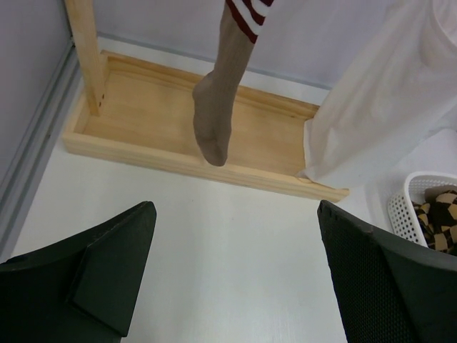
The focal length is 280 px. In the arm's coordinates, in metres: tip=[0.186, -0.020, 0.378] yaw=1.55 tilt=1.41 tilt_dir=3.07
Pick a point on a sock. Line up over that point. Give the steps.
Sock: at (243, 16)
Where the gripper would land: (175, 294)
Gap right in the picture ≈ 0.015 m
Gap up in the picture ≈ 0.221 m
Picture right, in the arm's axes = (cos(yaw), sin(yaw)) = (cos(1.55), sin(1.55)) = (0.021, 1.000)
Picture up, in the arm's axes = (-sin(yaw), cos(yaw)) = (-1.000, 0.021)
Move = gap right × picture right + gap up × picture up = 0.015 × (0.021, 1.000) + 0.221 × (-1.000, 0.021) = (-0.221, 0.020) m
Goal = tip + move = (0.186, -0.020) + (-0.221, 0.020) = (-0.035, 0.000) m
Length of the move = √((-0.221)² + 0.020²) = 0.222 m
Already lined up (within 0.02 m)? 0.222 ≥ 0.02, so no
